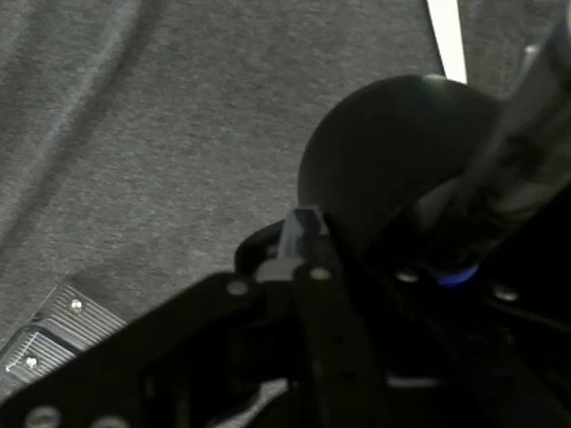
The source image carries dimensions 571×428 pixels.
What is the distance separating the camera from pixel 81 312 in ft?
1.21

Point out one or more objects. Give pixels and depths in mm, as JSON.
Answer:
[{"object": "marker", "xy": [548, 129], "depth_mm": 86}]

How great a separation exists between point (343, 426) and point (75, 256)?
0.31m

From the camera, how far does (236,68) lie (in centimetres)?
32.8

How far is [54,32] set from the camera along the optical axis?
310 millimetres

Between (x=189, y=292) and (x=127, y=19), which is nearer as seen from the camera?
(x=189, y=292)

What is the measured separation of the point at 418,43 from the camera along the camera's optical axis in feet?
1.10

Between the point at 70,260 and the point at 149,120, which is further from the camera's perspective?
the point at 70,260

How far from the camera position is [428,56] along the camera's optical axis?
1.115 ft

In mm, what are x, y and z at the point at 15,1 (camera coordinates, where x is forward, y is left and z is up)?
(302, 146, 116)

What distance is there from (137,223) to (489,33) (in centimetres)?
23.1

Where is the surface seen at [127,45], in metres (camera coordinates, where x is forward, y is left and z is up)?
(0.316, 0.087, 0.094)

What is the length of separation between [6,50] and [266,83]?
146 millimetres

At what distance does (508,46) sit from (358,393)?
1.001ft

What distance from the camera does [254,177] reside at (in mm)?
352

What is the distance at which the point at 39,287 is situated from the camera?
0.36 meters

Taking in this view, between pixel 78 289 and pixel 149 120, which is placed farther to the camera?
pixel 78 289

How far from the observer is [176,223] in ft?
1.17
